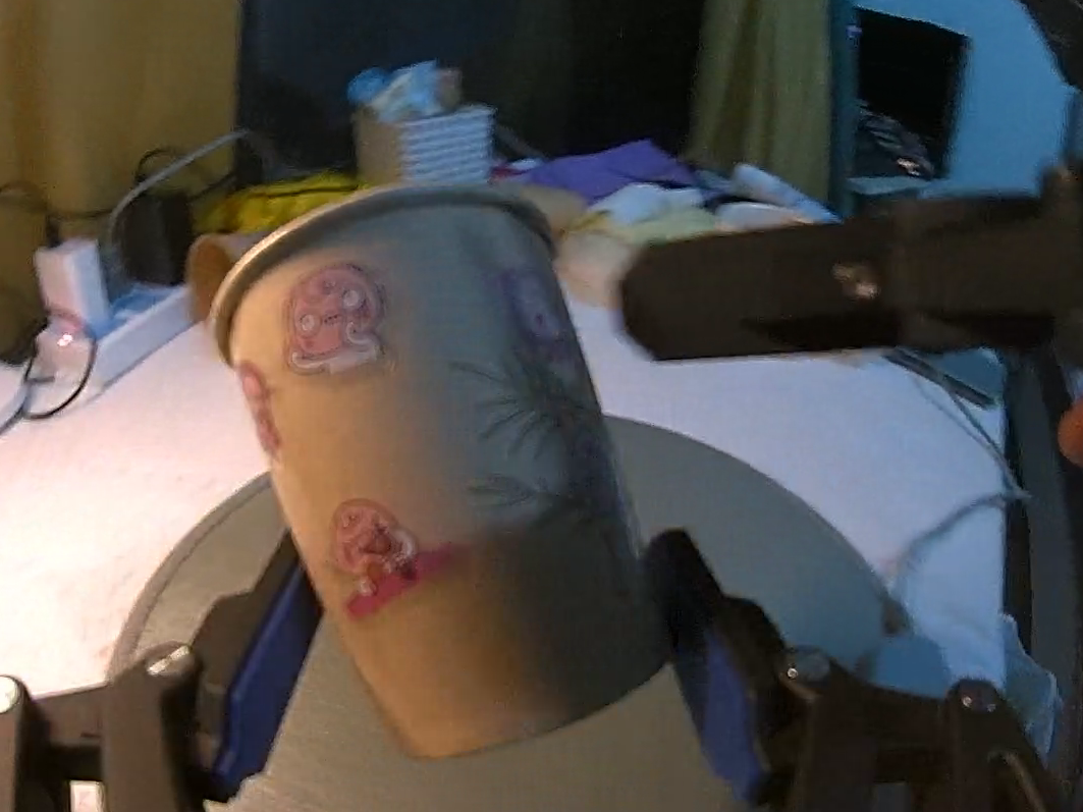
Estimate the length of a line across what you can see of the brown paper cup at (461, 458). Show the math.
Real size ≈ 5.1 cm
Endpoints: (290, 526), (597, 406)
Apparent size = √((597 - 290)² + (526 - 406)²) = 330 px
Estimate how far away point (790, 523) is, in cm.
25.9
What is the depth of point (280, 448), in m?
0.092
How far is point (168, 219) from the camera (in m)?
0.394
